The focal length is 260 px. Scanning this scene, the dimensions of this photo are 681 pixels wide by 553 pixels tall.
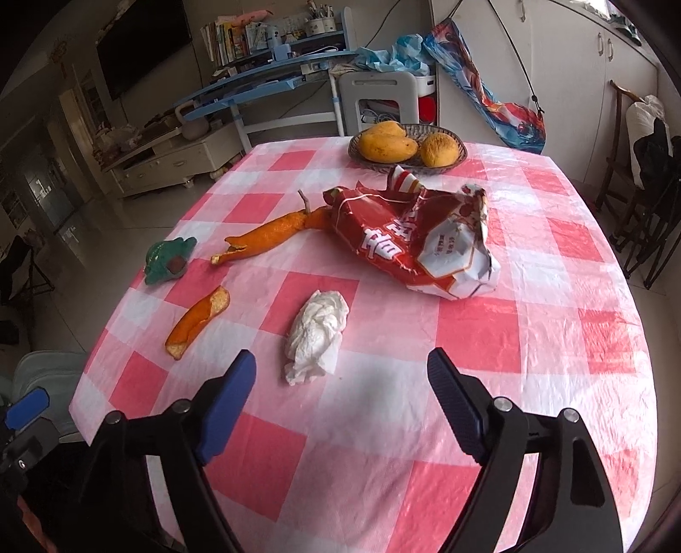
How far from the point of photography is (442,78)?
72.9 centimetres

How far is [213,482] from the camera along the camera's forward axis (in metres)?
0.10

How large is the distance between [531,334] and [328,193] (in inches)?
6.97

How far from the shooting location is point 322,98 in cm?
110.0

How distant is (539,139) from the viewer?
0.71 metres

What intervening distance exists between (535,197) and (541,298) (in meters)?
0.14

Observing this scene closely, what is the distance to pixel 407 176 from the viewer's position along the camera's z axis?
19.6 centimetres

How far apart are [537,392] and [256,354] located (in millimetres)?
173

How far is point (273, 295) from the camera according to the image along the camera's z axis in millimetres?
185

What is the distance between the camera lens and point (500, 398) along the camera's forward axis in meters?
0.07

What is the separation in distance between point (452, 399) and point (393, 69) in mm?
1075

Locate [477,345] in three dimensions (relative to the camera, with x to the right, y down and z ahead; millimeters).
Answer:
(81, 35, 137)

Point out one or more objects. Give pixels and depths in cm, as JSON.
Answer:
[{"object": "short orange peel", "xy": [198, 321], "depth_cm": 16.6}, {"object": "white stool", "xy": [350, 101], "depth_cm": 92.5}, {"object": "pink-checked table", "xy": [532, 340], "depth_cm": 12.9}, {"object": "long orange peel", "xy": [273, 238], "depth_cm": 20.9}, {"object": "crumpled white tissue", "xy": [317, 336], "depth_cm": 13.9}, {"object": "wicker basket", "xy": [362, 155], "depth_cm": 28.1}]

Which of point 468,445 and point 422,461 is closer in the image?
point 468,445

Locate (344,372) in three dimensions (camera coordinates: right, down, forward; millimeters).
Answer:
(2, 49, 142)

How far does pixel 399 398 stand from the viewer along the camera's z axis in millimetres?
127

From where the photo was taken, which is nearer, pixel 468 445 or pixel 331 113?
pixel 468 445

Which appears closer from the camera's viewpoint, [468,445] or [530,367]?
[468,445]
